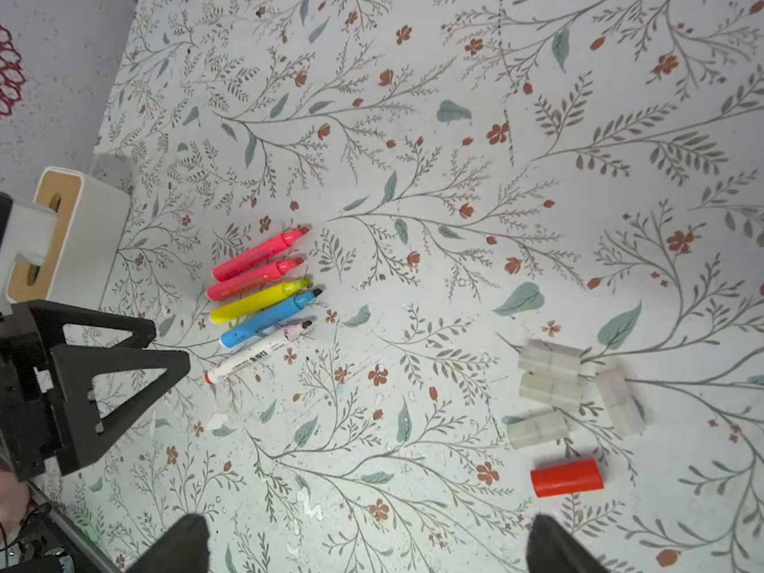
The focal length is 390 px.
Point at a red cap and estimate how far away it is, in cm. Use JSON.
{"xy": [577, 476], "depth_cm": 23.0}
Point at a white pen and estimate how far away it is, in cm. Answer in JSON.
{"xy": [254, 351], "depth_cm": 37.0}
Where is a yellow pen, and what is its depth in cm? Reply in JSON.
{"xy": [278, 293], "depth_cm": 36.4}
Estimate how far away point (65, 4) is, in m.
0.591
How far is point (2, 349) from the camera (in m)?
0.216
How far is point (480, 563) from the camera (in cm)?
25.9
